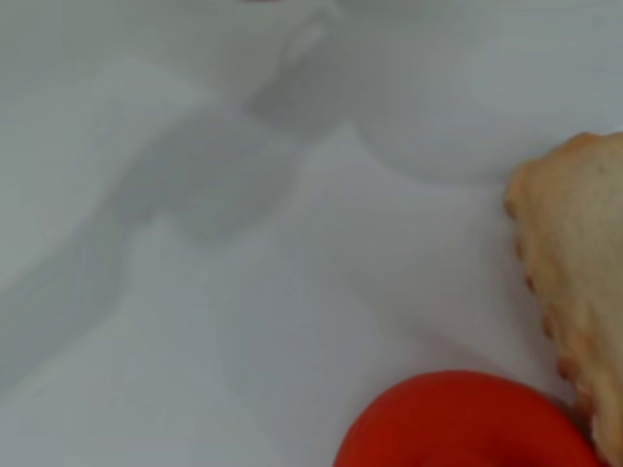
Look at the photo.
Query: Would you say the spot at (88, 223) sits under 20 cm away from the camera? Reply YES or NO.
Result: NO
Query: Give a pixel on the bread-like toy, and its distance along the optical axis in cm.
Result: (574, 264), 20.9 cm
